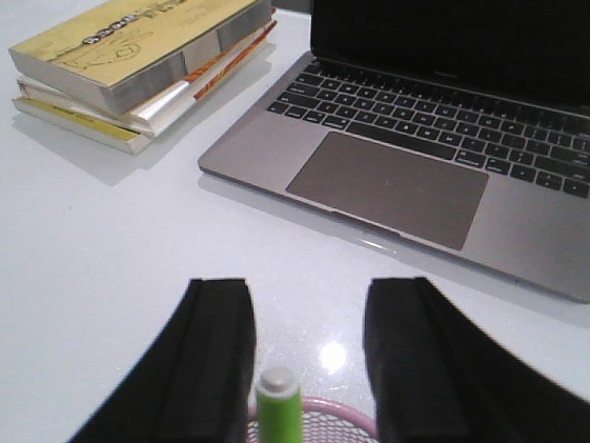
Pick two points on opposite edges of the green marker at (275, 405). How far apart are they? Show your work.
True size ≈ 1.5 cm
Edges: (256, 406), (300, 404)
Size in the image = √((300 - 256)² + (406 - 404)²) = 44 px
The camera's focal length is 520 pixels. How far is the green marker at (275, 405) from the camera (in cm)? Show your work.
Depth = focal length · true size / size in the image = 520 · 1.5 / 44 = 17.7 cm
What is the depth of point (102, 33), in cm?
48.5
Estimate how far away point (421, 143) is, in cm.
43.5
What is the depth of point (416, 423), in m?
0.074
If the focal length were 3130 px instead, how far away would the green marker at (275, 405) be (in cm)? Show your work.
Depth = focal length · true size / size in the image = 3130 · 1.5 / 44 = 106.7 cm
